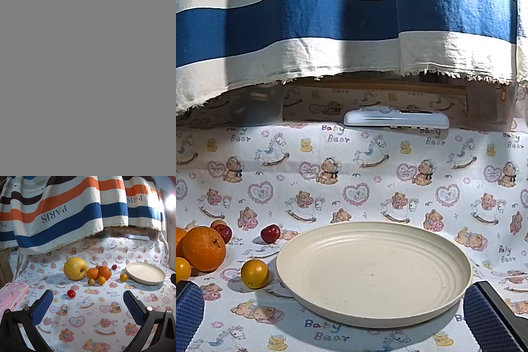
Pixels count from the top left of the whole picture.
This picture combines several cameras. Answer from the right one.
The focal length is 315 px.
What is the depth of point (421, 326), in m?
0.241
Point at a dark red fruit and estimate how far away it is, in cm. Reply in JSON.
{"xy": [270, 234], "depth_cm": 39.1}
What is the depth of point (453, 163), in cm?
41.7
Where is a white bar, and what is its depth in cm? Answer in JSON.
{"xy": [396, 117], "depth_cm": 39.3}
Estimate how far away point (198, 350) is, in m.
0.204
